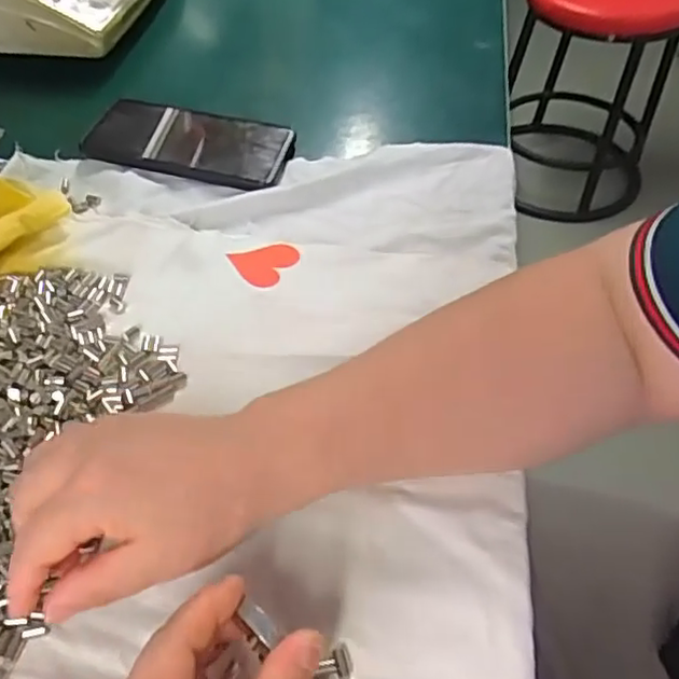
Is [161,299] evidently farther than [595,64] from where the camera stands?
No

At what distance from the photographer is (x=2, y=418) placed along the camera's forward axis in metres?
0.339

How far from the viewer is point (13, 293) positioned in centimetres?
40.5

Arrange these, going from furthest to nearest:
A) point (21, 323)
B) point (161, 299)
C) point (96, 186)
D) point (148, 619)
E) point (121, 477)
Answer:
point (96, 186) → point (161, 299) → point (21, 323) → point (148, 619) → point (121, 477)

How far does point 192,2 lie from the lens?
759 mm

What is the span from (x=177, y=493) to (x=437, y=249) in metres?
0.263

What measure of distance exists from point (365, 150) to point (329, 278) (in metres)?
0.152

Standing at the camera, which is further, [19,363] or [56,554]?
[19,363]

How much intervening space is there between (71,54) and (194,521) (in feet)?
1.706

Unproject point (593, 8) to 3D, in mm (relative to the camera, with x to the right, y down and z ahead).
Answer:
(454, -632, 1362)

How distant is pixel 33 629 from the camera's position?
28.6 centimetres

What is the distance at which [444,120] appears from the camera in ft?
1.899

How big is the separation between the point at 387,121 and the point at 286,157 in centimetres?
9.4

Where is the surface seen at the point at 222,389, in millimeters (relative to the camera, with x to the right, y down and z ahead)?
(-71, 27, 381)

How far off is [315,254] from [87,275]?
15.3 cm

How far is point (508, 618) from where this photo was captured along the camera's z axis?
1.040 feet

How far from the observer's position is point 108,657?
0.286 meters

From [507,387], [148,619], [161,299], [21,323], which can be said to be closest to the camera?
[148,619]

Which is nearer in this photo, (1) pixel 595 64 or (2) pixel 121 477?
(2) pixel 121 477

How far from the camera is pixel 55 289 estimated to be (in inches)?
16.22

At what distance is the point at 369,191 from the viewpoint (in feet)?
1.623

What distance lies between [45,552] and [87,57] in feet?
1.678

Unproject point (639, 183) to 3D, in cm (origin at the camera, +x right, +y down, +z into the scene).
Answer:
(67.5, -38.0, 175.8)
